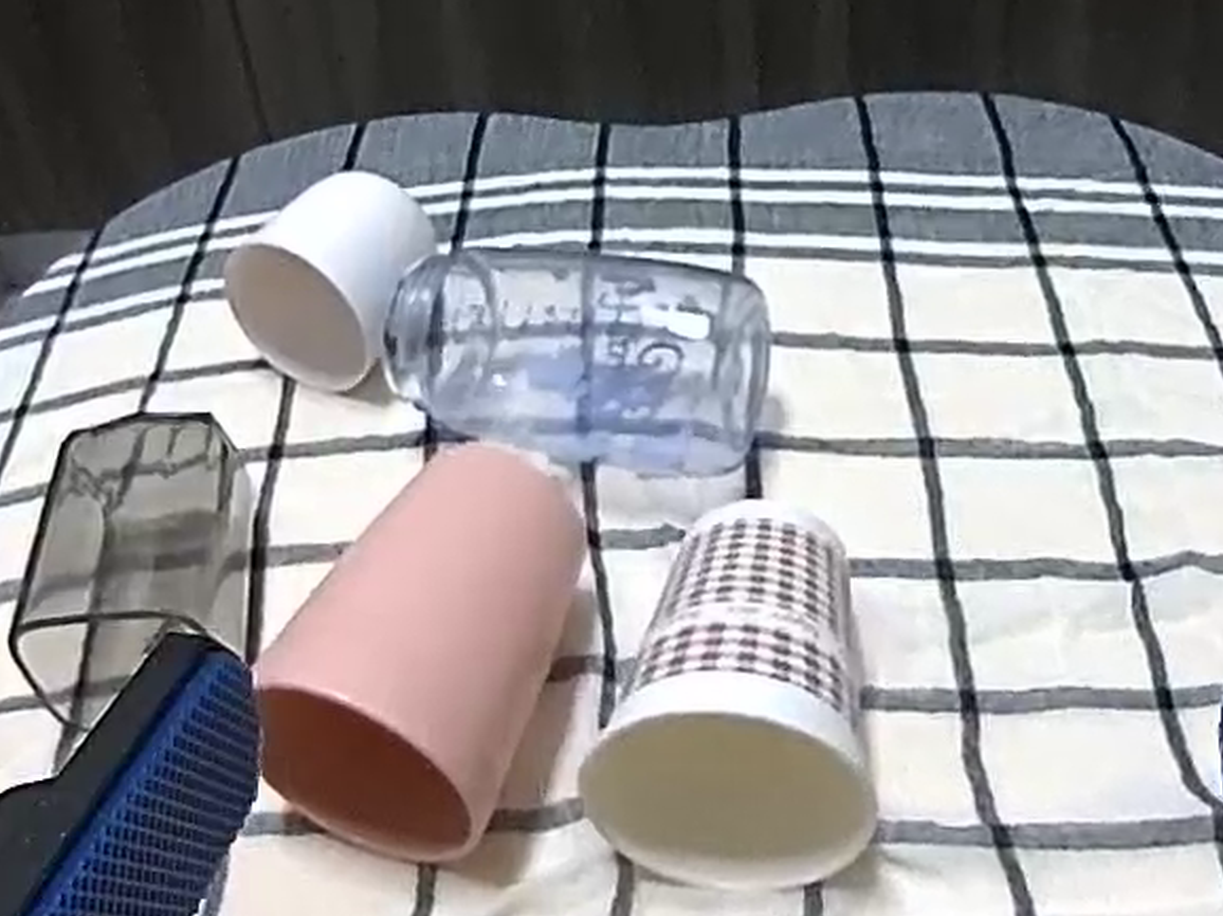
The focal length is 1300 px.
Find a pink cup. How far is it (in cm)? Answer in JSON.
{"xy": [396, 682], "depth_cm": 30.1}
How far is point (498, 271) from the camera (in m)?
0.438
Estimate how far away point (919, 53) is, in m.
1.128
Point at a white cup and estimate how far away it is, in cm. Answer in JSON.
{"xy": [314, 280], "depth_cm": 45.2}
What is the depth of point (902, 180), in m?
0.577
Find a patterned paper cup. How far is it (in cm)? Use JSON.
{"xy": [724, 768], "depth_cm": 29.8}
